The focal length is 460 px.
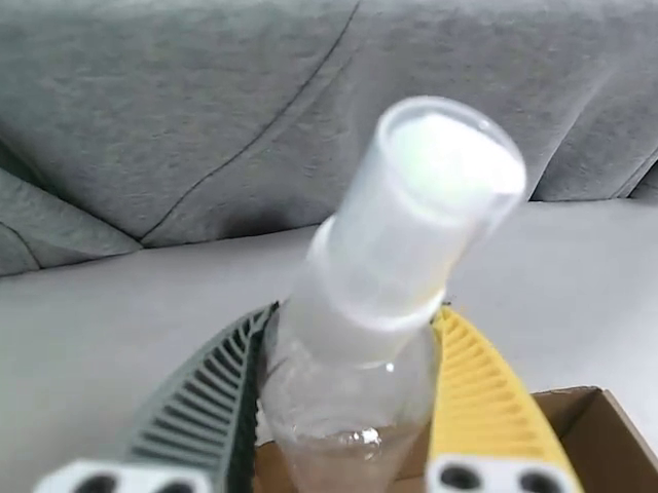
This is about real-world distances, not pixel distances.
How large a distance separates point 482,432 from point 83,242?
27.7 cm

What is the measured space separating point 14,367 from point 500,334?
294 mm

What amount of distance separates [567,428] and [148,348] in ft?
0.757

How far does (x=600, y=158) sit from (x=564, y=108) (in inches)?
3.11

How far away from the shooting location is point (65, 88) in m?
0.194

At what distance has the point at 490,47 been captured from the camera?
0.721 ft

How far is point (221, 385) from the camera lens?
0.316 feet

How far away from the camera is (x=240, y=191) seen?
0.276 m

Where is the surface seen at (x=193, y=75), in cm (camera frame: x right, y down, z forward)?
(-6.0, -7.5, 20.2)

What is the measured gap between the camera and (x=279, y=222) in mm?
327

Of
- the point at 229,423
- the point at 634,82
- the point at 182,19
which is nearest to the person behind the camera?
the point at 229,423

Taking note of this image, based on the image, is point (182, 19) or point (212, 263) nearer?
point (182, 19)

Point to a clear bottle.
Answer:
[350, 406]

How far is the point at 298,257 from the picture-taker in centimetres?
34.1

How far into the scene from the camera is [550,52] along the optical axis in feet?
0.752

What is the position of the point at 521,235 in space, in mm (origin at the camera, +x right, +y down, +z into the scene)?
(146, -9, 358)

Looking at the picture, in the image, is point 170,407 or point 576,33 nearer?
point 170,407

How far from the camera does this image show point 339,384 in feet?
0.346
